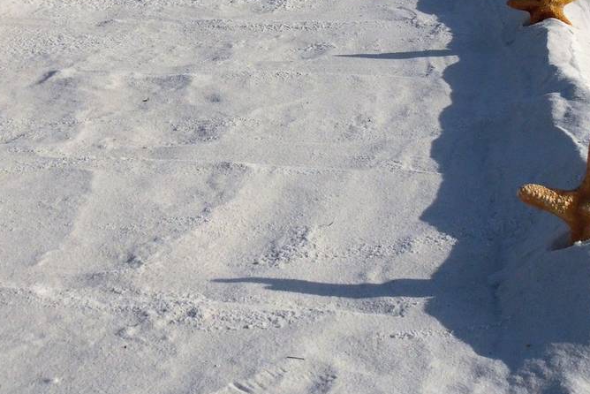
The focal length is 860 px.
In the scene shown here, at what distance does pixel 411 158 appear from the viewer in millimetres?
3867

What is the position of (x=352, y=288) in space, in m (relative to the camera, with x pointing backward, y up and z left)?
(-3.01, -0.32, -0.20)

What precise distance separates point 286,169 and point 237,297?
93cm

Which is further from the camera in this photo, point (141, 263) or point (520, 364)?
point (141, 263)

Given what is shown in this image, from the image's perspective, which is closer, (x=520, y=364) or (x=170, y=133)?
(x=520, y=364)

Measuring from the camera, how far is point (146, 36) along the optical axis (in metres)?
5.27

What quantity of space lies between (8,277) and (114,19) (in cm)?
290

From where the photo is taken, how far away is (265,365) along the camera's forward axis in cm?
263

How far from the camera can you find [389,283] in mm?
3045

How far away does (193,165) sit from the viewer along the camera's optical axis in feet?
12.4

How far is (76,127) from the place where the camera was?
414 centimetres

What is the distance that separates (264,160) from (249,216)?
456mm

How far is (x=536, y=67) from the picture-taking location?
4528 mm

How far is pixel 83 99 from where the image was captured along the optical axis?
4.43 metres

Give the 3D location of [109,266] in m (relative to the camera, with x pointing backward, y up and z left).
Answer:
(-3.12, -0.25, 0.67)

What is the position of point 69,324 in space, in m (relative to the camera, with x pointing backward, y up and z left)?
(-2.81, -0.42, 0.74)

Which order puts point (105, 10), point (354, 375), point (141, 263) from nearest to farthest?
point (354, 375), point (141, 263), point (105, 10)

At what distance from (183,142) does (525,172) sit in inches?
59.9

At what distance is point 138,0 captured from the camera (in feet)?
19.4

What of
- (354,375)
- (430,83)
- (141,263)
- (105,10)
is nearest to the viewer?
(354,375)

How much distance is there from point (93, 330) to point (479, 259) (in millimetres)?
1402

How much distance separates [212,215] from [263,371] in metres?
0.98

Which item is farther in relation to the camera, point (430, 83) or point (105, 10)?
point (105, 10)
